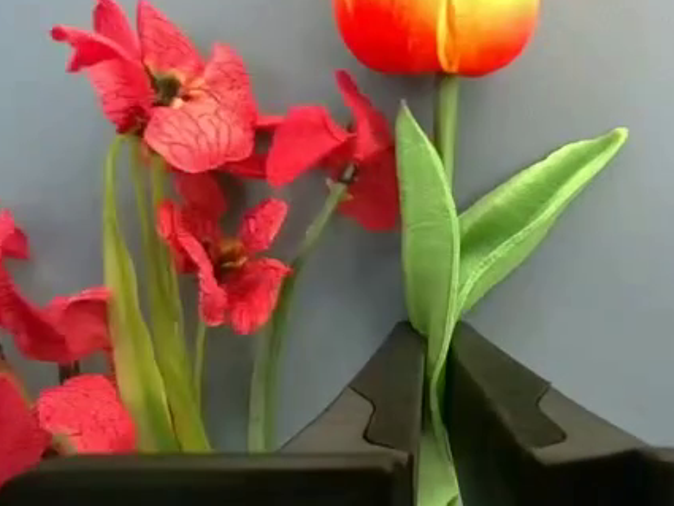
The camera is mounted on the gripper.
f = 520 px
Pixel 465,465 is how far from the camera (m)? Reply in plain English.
Somewhere near 0.084 m.
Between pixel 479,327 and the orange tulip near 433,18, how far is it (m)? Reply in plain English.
Best guess: 0.063 m.
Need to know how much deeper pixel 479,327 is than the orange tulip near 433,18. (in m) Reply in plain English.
Depth difference is 0.028 m.
